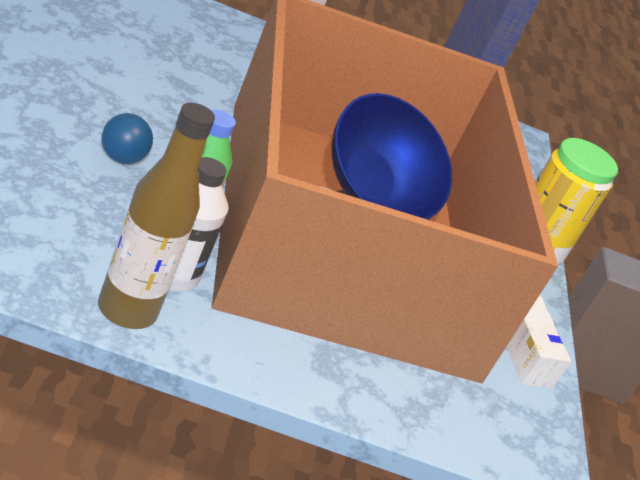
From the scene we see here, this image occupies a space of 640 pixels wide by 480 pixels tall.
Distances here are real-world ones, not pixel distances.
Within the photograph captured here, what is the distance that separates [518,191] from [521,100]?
2.643 meters

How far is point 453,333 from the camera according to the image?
3.758 ft

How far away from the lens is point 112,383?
2.138m

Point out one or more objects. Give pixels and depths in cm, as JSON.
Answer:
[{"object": "jar", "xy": [573, 190], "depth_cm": 134.6}, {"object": "ball", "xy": [127, 138], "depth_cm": 122.0}]

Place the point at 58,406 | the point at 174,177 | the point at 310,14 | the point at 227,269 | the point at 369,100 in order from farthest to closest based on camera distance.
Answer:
the point at 58,406 > the point at 310,14 > the point at 369,100 > the point at 227,269 > the point at 174,177

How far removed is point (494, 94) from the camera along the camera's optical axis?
138.3 centimetres

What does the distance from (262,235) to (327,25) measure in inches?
15.58

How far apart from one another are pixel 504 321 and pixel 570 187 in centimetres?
27.9

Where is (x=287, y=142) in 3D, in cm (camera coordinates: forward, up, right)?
(141.4, 12.3, -4.1)

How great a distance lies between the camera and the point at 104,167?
48.83 inches

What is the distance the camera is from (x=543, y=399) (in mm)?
1207

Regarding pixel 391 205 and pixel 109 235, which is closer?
pixel 109 235

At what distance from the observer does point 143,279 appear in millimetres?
1023

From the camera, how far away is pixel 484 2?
8.956 feet

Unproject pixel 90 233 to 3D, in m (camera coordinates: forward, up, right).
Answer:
(1.146, 0.007, -0.234)

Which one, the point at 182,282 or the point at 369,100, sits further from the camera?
the point at 369,100

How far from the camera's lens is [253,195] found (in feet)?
3.515

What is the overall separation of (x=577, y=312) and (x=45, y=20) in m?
1.543
